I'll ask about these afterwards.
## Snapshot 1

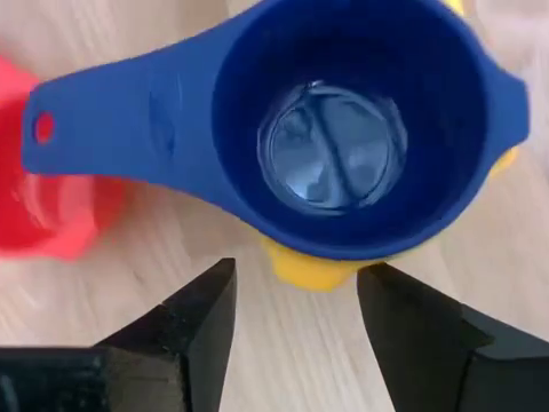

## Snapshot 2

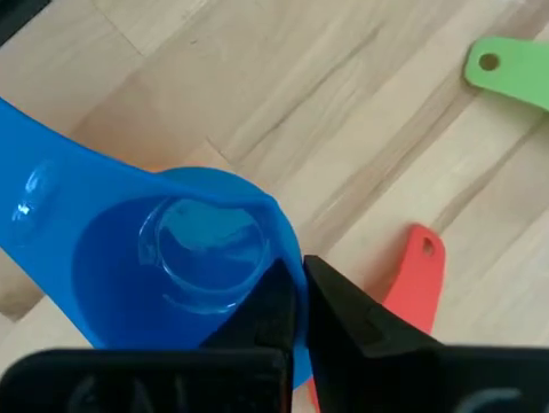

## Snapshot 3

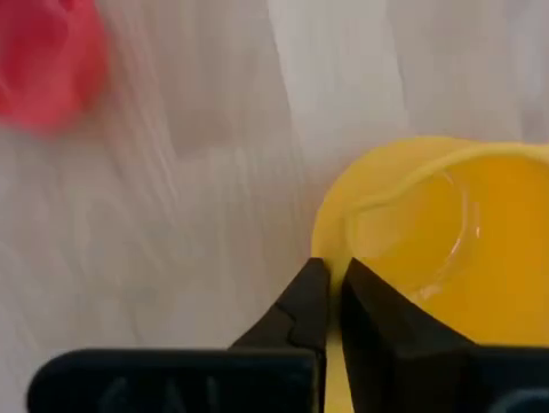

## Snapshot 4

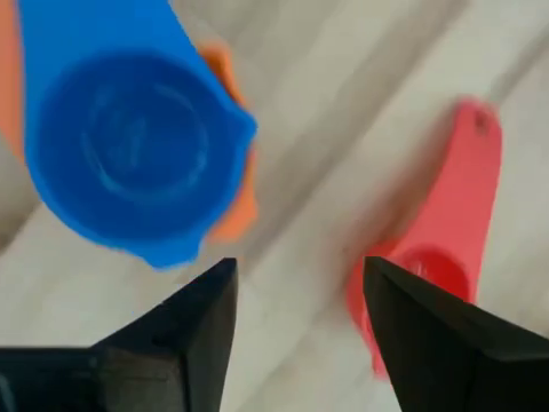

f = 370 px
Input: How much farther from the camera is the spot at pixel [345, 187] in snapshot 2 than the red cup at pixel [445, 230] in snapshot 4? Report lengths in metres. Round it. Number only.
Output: 0.04
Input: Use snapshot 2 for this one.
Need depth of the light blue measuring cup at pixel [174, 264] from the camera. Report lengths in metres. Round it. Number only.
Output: 0.13
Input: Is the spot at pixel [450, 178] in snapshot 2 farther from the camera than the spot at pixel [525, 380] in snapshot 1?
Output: yes
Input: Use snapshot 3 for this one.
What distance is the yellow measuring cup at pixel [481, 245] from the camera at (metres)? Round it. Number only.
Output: 0.13
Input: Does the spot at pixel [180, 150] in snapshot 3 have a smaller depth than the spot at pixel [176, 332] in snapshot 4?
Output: no
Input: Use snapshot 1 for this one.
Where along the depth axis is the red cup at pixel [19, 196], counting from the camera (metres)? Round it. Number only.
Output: 0.14
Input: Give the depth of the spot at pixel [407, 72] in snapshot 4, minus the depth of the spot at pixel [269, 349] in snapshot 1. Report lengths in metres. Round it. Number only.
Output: 0.03
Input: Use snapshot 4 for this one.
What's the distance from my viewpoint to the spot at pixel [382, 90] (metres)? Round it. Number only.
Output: 0.17
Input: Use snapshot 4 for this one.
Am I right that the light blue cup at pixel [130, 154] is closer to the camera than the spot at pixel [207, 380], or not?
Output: no
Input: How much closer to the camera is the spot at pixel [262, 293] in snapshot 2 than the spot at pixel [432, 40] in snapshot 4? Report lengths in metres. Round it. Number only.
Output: 0.09
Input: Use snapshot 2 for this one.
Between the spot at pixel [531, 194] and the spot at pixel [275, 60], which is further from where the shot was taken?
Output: spot at pixel [531, 194]
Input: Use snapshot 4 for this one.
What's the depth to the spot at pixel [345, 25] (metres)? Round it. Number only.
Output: 0.16
